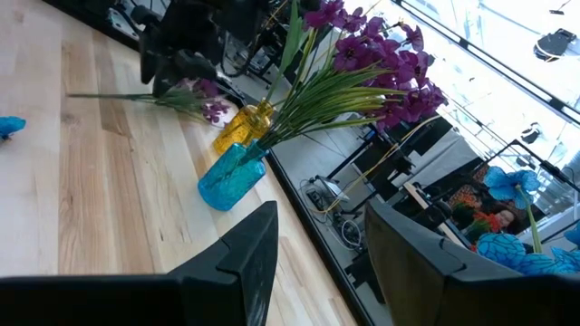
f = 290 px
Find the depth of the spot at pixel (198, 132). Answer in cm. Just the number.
54.0

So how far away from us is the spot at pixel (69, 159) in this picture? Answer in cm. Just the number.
29.9

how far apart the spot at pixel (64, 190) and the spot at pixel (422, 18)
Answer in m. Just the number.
4.784

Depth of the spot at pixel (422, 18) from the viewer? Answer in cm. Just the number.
408.3

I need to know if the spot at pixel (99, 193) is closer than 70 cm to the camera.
yes

